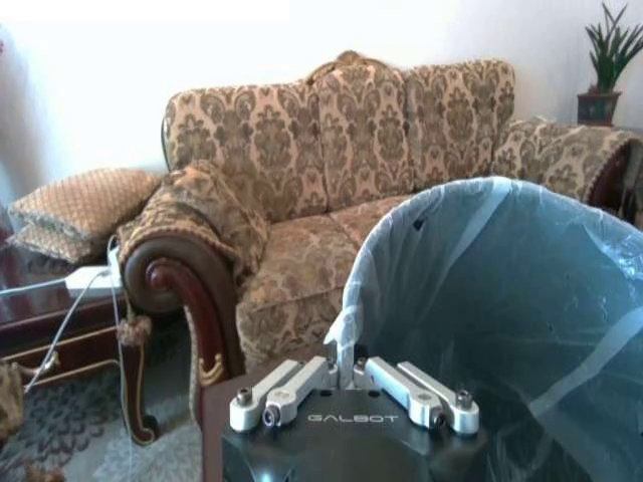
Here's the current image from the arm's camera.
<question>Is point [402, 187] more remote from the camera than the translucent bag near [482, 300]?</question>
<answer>yes</answer>
